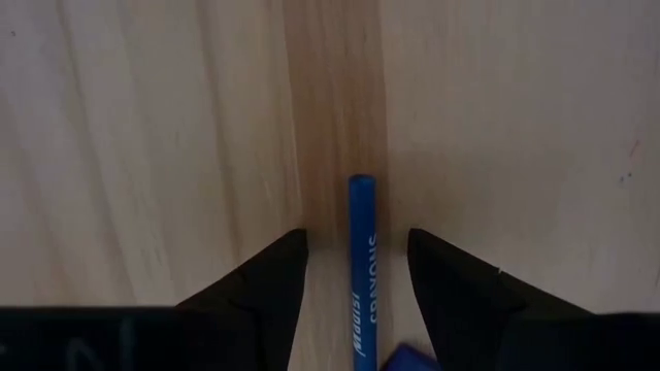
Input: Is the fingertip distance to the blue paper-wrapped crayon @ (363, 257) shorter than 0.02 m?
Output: Yep.
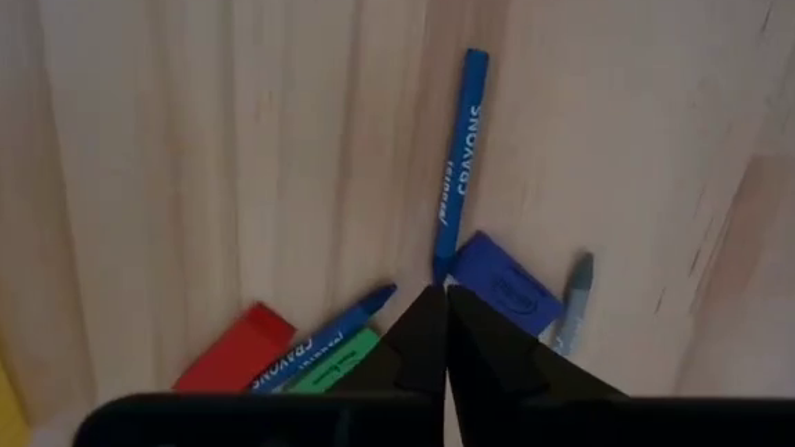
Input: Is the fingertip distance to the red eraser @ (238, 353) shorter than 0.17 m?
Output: Yep.
